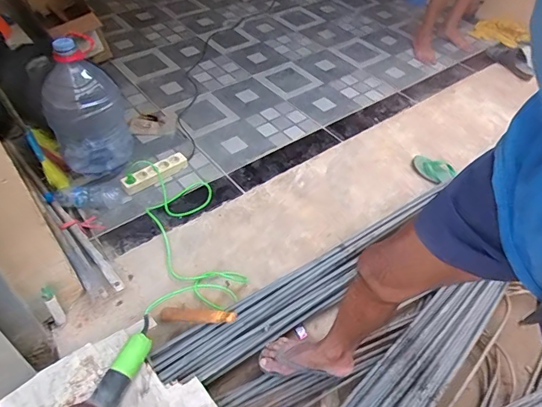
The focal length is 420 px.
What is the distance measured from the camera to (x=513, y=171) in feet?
1.646

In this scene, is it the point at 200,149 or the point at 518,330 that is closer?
the point at 518,330

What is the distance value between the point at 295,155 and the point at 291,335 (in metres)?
0.746

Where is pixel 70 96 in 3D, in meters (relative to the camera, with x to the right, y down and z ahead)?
(-0.599, -0.321, 1.243)

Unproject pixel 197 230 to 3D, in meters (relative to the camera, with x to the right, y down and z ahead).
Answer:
(-0.245, 0.092, 1.395)

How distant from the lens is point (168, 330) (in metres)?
1.180

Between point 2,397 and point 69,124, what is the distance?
79.3 centimetres

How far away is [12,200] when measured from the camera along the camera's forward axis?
0.879 m

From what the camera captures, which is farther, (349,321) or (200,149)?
(200,149)

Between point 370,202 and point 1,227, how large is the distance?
1203mm

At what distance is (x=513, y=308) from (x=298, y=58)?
1619 mm

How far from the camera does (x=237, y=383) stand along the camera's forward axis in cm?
113.2

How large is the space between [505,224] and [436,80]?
195.6 centimetres

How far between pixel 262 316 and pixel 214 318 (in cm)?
13.8

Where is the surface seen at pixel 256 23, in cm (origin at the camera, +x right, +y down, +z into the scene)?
(-8.7, -110.2, 255.0)

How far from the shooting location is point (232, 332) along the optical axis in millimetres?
1123

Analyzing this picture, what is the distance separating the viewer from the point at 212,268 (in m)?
1.314

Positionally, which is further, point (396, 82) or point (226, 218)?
point (396, 82)

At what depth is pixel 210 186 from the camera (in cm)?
151.0

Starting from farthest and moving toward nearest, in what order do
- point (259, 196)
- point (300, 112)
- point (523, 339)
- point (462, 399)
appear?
point (300, 112) > point (259, 196) > point (523, 339) > point (462, 399)

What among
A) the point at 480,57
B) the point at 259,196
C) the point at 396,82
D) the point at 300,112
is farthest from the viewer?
the point at 480,57

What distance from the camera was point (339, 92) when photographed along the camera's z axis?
206.3cm

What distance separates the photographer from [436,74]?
2283mm
